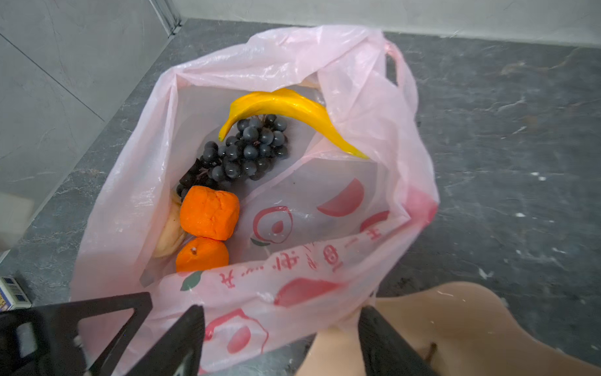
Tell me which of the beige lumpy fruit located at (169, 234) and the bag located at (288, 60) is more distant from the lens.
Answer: the beige lumpy fruit
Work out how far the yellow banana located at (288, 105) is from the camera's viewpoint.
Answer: approx. 241 millimetres
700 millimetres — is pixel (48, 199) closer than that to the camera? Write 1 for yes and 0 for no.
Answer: 1
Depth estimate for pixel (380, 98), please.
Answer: approx. 177 millimetres
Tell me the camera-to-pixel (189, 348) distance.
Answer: approx. 67 millimetres
